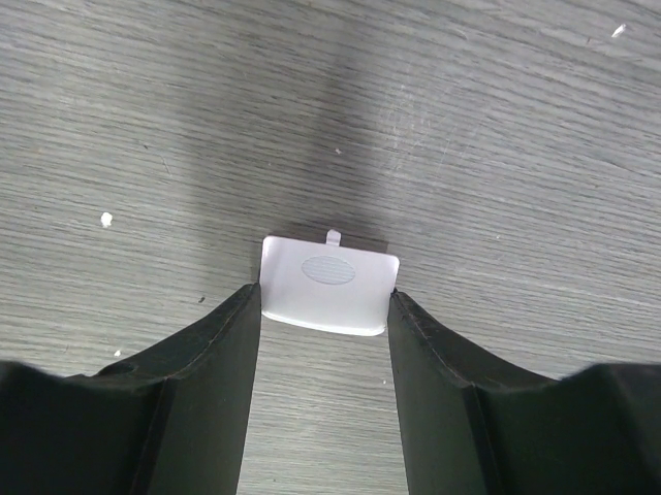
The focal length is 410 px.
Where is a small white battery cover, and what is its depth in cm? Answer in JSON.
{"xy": [328, 292], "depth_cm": 13.8}
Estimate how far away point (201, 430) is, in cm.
7.7
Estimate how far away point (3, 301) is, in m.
0.149
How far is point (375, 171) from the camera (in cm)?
13.6
